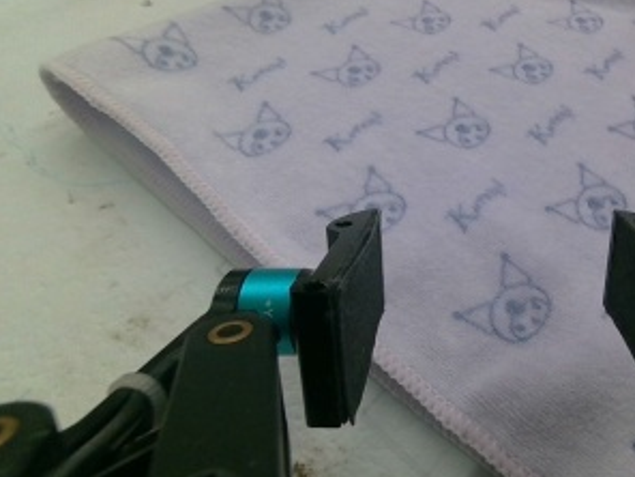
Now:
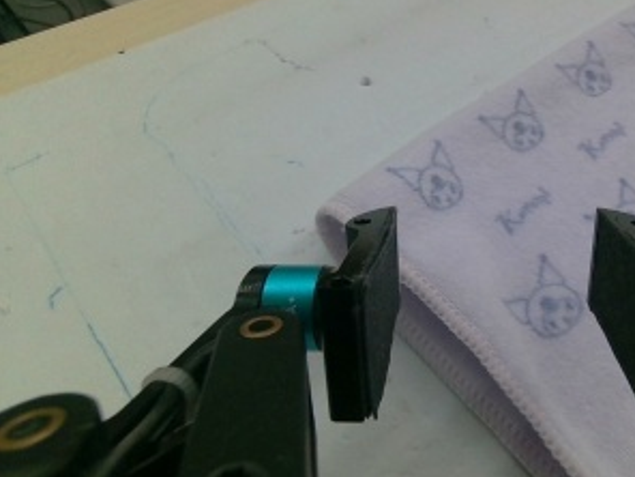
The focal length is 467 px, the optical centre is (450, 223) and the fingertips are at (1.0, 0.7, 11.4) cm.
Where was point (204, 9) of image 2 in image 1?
out of view
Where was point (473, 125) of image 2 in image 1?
[217, 13]
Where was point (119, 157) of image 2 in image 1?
out of view
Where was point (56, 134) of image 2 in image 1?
out of view
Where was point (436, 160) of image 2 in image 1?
[169, 34]
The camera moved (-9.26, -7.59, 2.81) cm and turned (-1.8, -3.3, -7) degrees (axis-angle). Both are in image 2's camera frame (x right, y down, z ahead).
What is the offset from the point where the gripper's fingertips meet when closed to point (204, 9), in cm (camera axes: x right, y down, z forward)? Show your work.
Match in image 1: out of view, so can't triangulate
Depth by eye: about 26.5 cm
Right of the camera: about -14.1 cm
Down from the camera: about -12.3 cm
Offset = (right, down, depth) - fingertips = (-14.1, -12.3, 26.5) - (1.0, 0.7, 11.4) = (-15.1, -13.0, 15.1) cm
Would closing now pinch that exact spot? no
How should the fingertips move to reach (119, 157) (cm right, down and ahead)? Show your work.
Match in image 1: out of view, so can't triangulate
Depth by eye: about 19.2 cm
Right of the camera: about -13.8 cm
Down from the camera: about -2.7 cm
Offset = (right, down, depth) - fingertips = (-13.8, -2.7, 19.2) - (1.0, 0.7, 11.4) = (-14.8, -3.4, 7.8) cm
Would closing now pinch that exact spot? no
